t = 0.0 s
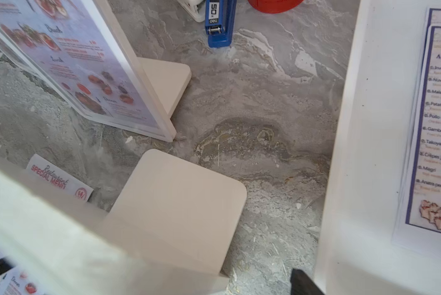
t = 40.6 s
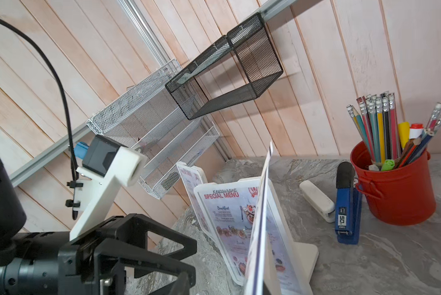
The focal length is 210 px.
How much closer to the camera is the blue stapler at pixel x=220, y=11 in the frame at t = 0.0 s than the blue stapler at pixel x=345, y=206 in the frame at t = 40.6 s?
4.9 inches.
